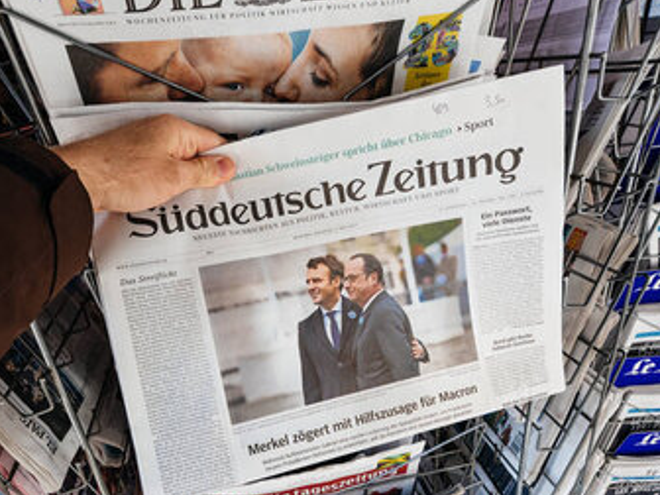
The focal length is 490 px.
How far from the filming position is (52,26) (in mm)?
337

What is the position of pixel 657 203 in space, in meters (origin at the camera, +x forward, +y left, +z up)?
(0.55, -0.33, 0.04)

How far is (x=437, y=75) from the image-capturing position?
45 cm

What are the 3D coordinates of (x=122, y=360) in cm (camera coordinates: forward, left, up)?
(39, 17, -9)

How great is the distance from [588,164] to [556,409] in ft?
1.07

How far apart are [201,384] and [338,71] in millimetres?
288

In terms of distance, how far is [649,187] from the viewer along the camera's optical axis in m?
0.49

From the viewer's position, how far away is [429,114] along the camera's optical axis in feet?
1.39

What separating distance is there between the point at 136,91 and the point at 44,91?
0.06 metres

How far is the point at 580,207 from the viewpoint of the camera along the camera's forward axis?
0.57 m

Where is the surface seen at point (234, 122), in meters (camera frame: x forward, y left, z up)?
(0.40, 0.08, 0.10)

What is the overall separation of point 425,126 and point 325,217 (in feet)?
0.36

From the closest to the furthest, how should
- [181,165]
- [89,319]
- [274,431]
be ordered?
[181,165] < [274,431] < [89,319]

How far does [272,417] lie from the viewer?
0.43m

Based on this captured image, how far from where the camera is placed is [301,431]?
44 centimetres

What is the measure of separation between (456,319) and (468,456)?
0.30 meters

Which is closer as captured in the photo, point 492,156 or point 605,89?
point 492,156

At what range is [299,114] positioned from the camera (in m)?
0.41

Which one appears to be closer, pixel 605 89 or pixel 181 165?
pixel 181 165

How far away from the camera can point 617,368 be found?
60 cm

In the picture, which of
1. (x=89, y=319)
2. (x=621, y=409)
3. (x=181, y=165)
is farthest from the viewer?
(x=621, y=409)

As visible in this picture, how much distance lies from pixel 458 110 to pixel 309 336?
0.75ft
